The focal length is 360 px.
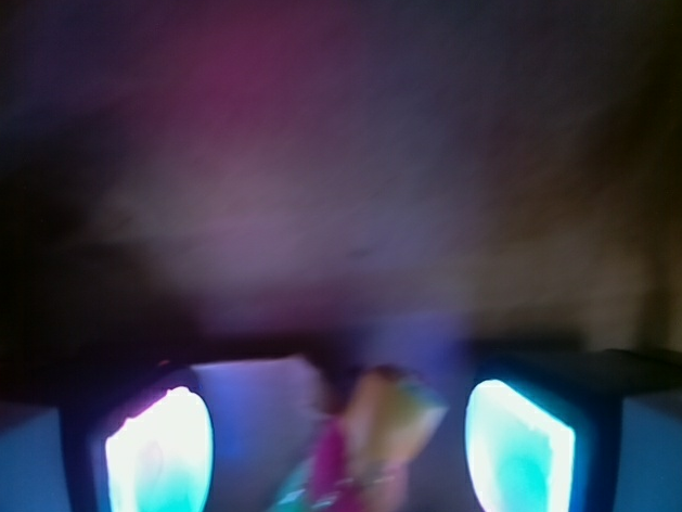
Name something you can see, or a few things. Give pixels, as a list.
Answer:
- rope [371,436]

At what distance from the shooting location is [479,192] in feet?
0.30

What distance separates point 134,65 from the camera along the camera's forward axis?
8.6cm

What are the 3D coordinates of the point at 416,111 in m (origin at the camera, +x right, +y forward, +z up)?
(0.019, 0.091, 0.037)

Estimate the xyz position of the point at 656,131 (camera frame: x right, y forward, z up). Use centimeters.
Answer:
(8.9, 9.5, 3.5)

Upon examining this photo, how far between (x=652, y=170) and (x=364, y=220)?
8.2 cm

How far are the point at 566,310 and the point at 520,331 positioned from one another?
0.044 ft

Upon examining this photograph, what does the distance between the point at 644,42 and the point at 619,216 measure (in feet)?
0.16

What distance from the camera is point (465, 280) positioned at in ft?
0.30

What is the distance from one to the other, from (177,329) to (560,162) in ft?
0.35

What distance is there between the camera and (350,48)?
8.8cm

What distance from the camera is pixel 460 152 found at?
9.2cm

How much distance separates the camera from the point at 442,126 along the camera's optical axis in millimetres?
91

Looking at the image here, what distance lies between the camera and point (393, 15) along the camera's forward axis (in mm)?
87

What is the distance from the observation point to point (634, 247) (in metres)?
0.09
